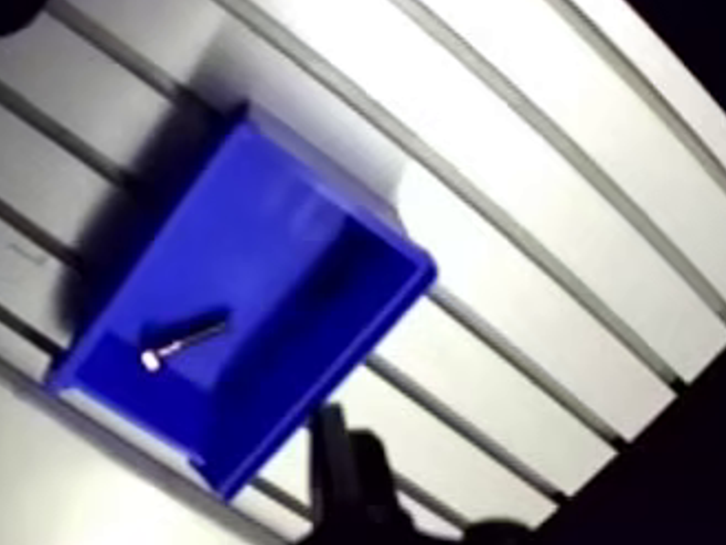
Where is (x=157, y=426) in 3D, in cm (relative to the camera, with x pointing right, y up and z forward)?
(-10.1, -7.6, 40.4)

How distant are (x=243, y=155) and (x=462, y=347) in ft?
0.500

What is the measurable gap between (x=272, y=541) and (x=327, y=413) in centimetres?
35.3

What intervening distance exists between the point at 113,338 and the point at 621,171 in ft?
0.890

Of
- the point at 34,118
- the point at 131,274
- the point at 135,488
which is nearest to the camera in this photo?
the point at 131,274

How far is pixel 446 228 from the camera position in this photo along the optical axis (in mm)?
418

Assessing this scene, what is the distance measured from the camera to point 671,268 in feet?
1.435

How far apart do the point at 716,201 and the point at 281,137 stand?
239mm

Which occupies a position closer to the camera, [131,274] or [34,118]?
[131,274]

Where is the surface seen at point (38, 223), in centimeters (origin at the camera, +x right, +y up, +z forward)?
(-15.9, 2.5, 39.7)

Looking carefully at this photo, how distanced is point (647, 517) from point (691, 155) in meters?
1.398

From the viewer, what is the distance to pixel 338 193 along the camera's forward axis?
33.3 cm

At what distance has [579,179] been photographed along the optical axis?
0.413 metres

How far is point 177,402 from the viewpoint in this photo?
1.383 ft

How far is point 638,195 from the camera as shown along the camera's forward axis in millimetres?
420

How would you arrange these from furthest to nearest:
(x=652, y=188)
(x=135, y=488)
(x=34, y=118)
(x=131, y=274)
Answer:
(x=135, y=488) → (x=652, y=188) → (x=34, y=118) → (x=131, y=274)

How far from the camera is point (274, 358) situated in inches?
16.34

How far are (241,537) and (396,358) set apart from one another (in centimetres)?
13.6

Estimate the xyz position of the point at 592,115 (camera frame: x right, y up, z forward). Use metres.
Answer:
(0.114, 0.077, 0.401)

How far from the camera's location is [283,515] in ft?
1.554

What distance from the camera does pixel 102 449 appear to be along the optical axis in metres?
0.439

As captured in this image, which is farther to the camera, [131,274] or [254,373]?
[254,373]
